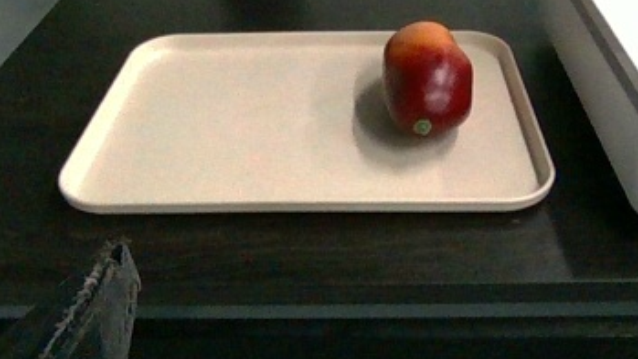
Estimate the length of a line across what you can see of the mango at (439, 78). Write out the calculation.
True size: about 5.9 cm
Endpoints: (382, 78), (474, 78)
Apparent size = 474 - 382 = 92 px
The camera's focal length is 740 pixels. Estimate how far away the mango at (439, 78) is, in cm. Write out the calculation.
Depth = focal length * true size / apparent size = 740 * 5.9 / 92 = 47.5 cm
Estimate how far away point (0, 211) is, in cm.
44.0
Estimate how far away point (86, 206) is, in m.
0.432
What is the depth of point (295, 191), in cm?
45.0
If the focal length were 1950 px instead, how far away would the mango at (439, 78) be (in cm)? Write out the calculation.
Depth = focal length * true size / apparent size = 1950 * 5.9 / 92 = 125.1 cm
